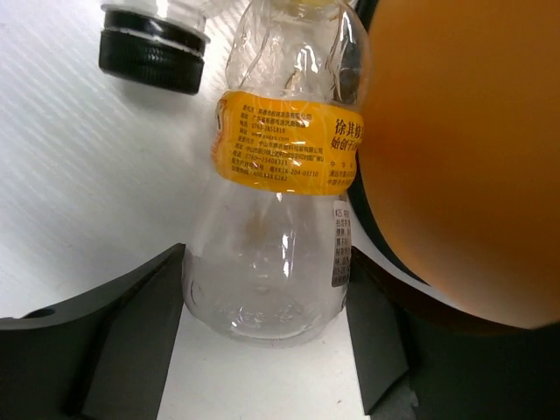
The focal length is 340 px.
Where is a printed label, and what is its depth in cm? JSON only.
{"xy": [276, 144], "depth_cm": 10.8}
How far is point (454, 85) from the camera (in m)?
0.10
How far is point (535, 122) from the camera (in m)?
0.07
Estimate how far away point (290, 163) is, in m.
0.11
